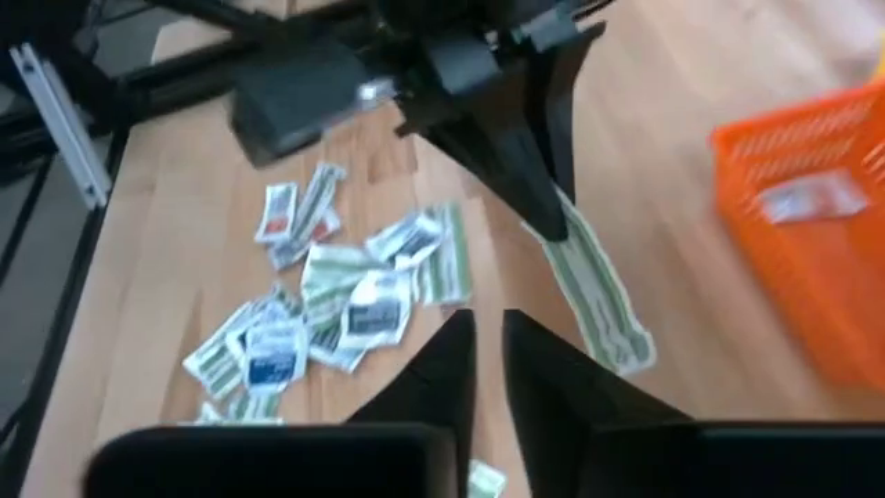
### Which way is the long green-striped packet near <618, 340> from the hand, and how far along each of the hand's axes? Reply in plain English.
The long green-striped packet near <618, 340> is 5.5 cm right, 4.0 cm down and 5.6 cm forward.

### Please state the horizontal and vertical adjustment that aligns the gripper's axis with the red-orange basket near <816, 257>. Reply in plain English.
To center the red-orange basket near <816, 257> on the tool axis, the gripper moves 20.4 cm right and 4.1 cm down.

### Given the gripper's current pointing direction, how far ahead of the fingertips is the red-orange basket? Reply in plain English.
Around 14.6 cm to go.

